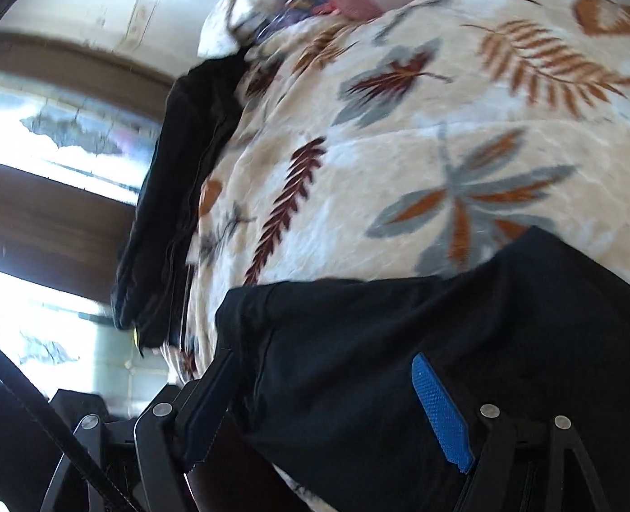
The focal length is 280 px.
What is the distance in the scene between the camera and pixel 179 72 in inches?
36.51

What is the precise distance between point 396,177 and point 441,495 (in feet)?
0.76

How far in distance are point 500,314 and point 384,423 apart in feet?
0.30

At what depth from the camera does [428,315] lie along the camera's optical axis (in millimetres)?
139

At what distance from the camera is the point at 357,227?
9.16 inches

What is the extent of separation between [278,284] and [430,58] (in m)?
0.28

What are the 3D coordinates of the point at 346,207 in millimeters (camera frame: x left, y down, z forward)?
(-28, -44, 248)

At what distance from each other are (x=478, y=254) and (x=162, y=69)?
1.34m

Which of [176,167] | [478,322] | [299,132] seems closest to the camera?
[478,322]

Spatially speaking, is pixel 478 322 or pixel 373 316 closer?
pixel 478 322

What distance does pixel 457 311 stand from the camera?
0.13 m

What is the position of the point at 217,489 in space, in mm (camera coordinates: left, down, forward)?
(109, 246, 205)

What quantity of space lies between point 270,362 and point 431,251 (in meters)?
0.15

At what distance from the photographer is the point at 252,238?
1.115ft

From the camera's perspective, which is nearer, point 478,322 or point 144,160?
point 478,322

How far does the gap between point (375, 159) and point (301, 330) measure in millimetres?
163

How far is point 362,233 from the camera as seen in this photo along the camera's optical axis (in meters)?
0.23

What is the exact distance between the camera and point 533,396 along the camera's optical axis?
88 millimetres

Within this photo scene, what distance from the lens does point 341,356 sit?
0.17m

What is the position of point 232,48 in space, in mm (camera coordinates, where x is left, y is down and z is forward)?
(206, -516, 523)

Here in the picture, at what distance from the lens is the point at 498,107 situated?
0.533 ft

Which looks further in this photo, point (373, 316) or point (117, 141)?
point (117, 141)

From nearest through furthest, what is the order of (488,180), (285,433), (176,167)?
(488,180) → (285,433) → (176,167)
